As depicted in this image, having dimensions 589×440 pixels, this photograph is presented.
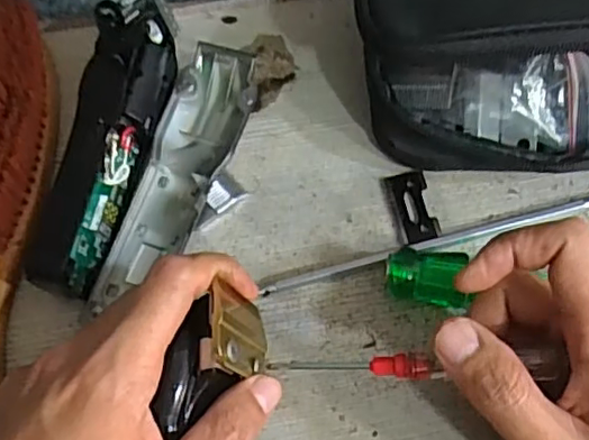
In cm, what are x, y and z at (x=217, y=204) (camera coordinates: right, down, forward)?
(-4.0, -0.7, 35.8)

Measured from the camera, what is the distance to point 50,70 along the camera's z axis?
394 millimetres

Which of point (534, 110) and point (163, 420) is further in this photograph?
point (534, 110)

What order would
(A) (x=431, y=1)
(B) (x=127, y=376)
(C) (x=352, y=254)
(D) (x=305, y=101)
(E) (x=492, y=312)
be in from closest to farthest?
(B) (x=127, y=376) → (E) (x=492, y=312) → (A) (x=431, y=1) → (C) (x=352, y=254) → (D) (x=305, y=101)

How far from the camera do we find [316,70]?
0.394 meters

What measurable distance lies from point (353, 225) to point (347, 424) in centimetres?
10.5

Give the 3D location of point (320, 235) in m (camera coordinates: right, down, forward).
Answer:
(0.014, 0.008, 0.346)

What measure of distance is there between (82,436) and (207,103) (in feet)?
0.666

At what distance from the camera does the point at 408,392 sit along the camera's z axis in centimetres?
30.4

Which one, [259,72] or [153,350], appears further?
[259,72]

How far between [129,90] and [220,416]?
178mm

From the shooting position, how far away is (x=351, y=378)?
310 mm

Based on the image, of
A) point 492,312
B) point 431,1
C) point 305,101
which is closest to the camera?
point 492,312

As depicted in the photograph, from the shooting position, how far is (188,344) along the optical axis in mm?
268

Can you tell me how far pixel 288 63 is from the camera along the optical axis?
39.8 centimetres

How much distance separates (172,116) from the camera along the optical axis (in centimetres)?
37.0

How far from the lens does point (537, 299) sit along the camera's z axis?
0.263 meters

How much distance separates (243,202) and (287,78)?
3.27 inches

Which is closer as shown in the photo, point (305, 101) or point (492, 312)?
point (492, 312)

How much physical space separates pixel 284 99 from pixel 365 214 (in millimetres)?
87

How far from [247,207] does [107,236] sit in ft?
0.235

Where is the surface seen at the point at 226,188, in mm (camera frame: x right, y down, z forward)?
(-35, -16, 362)

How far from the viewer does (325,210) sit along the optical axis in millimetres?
353
